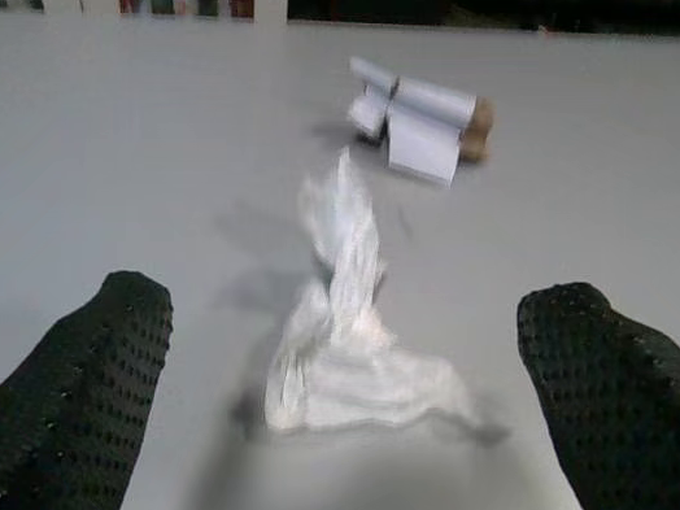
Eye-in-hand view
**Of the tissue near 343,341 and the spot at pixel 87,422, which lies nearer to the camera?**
The spot at pixel 87,422 is the nearer one.

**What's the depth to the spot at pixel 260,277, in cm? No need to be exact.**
It's roughly 22 cm from the lens.

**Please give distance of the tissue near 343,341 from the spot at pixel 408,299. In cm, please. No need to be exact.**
Approximately 5 cm.

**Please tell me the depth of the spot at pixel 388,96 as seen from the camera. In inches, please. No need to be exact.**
The spot at pixel 388,96 sits about 13 in away.

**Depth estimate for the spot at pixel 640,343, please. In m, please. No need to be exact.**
It's about 0.08 m away.

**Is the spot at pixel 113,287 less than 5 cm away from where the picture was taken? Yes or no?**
No

